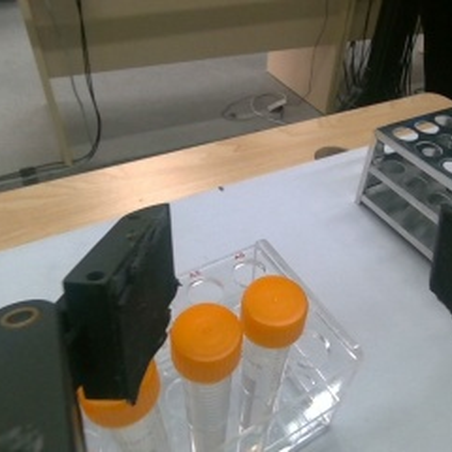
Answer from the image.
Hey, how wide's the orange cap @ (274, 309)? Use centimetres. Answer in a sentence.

From the image, the width of the orange cap @ (274, 309) is estimated at 1.9 centimeters.

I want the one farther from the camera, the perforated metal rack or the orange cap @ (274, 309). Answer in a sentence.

Between the perforated metal rack and the orange cap @ (274, 309), the greater distance from the camera belongs to the perforated metal rack.

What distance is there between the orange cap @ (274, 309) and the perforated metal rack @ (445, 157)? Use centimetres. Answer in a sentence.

distance from the orange cap @ (274, 309) to the perforated metal rack @ (445, 157) is roughly 21.9 centimeters

